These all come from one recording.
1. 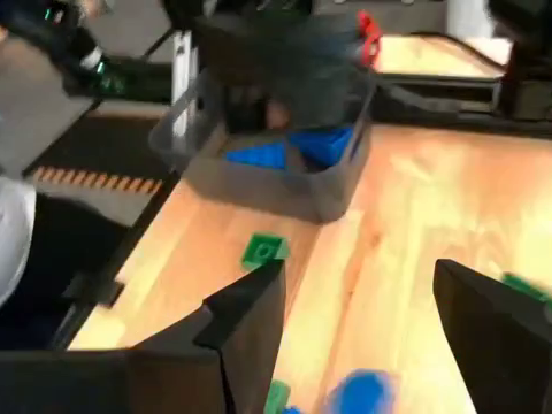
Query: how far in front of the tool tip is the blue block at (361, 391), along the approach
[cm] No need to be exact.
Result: 11 cm
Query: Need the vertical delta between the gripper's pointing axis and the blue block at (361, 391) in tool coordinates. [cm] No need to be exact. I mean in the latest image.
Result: down: 16 cm
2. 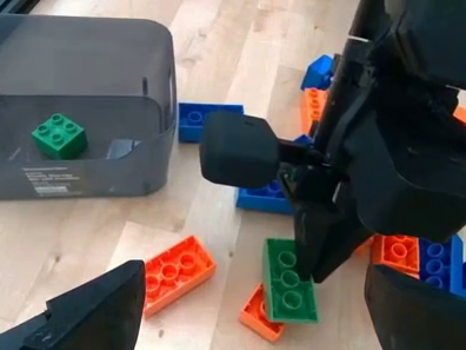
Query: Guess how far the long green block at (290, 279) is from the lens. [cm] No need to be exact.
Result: 27 cm
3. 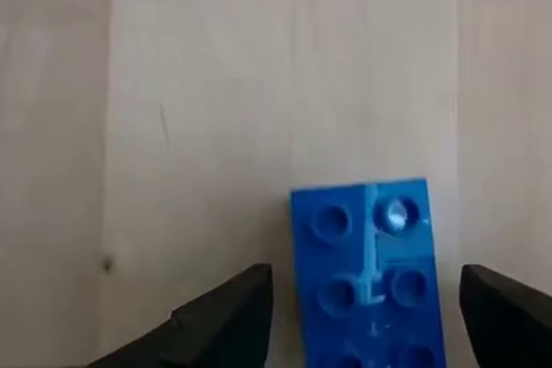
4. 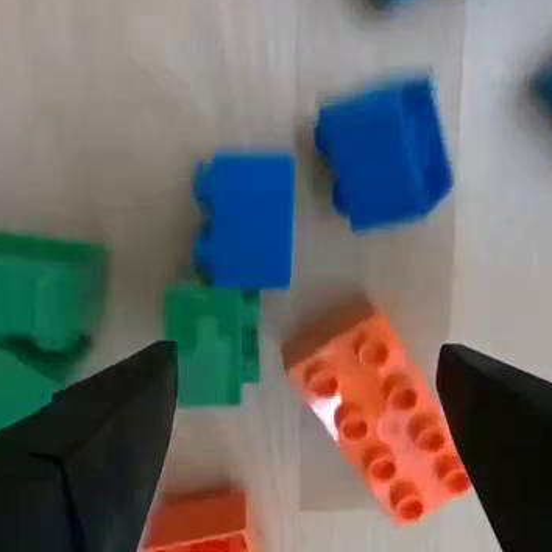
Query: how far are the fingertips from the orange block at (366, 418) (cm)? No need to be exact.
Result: 5 cm
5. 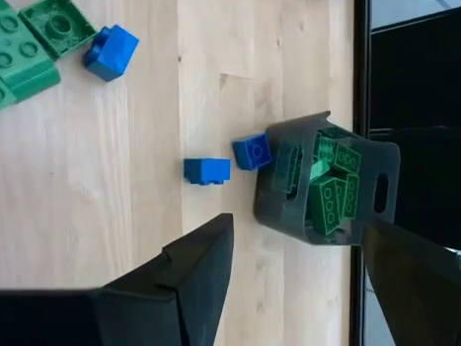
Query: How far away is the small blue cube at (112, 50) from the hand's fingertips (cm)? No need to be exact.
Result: 20 cm
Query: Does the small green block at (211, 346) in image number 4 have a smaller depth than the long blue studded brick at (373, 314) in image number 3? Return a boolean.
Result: false
